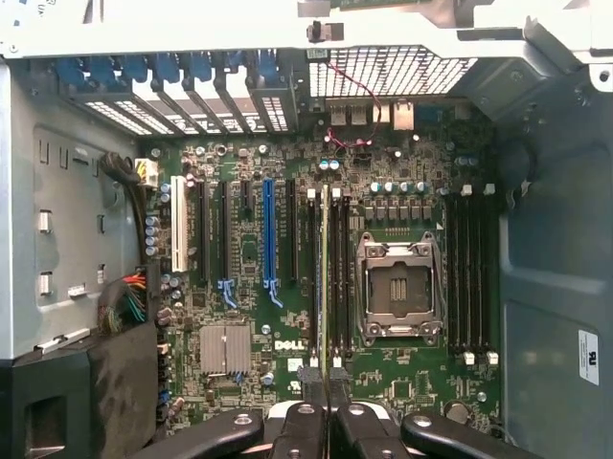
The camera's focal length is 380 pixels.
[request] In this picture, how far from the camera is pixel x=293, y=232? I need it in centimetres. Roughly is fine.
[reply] 34 centimetres.
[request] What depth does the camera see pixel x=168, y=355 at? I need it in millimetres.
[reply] 346 millimetres.
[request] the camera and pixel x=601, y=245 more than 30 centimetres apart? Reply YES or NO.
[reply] NO.
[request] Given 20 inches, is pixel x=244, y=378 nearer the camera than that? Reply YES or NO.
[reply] YES.
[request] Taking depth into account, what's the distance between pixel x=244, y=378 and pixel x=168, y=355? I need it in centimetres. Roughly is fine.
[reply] 7 centimetres.
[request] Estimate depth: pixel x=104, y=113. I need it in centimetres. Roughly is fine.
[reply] 28 centimetres.
